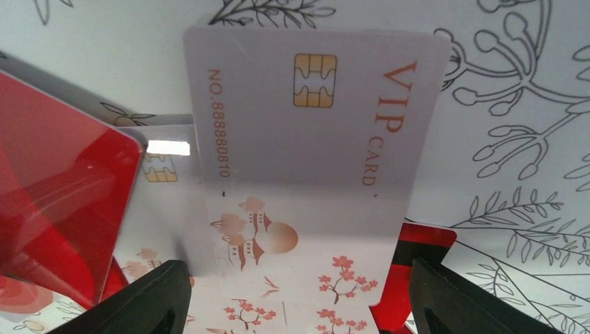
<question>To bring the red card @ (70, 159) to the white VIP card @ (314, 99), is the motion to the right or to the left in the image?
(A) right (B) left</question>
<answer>A</answer>
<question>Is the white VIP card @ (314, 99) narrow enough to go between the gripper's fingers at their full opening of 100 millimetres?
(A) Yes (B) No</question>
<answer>A</answer>
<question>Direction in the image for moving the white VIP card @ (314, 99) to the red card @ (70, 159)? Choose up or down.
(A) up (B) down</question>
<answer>B</answer>
